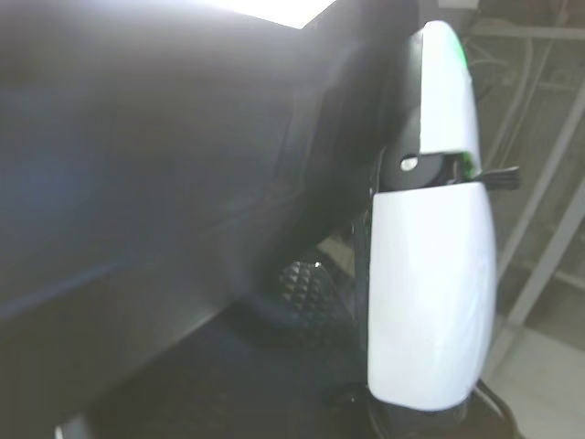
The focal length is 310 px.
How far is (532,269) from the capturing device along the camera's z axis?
2.142 m

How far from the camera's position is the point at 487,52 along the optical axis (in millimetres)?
1838

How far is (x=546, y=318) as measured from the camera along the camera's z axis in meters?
2.261

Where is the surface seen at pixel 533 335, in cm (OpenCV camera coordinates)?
(185.9, 75.2, 239.1)

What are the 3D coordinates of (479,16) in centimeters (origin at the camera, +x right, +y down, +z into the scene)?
(105.9, -134.0, 175.8)

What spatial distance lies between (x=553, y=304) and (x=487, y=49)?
1.847m

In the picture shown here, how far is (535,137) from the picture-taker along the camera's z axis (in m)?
1.999

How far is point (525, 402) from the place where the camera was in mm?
2433

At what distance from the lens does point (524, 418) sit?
2.446 metres

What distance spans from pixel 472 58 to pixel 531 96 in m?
0.459

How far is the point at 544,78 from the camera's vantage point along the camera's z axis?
1.828 m

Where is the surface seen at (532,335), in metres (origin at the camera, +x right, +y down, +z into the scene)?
(1.854, 0.753, 2.396)

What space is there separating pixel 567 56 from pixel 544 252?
1.222m

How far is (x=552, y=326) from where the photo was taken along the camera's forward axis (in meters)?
2.246

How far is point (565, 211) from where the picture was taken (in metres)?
1.898
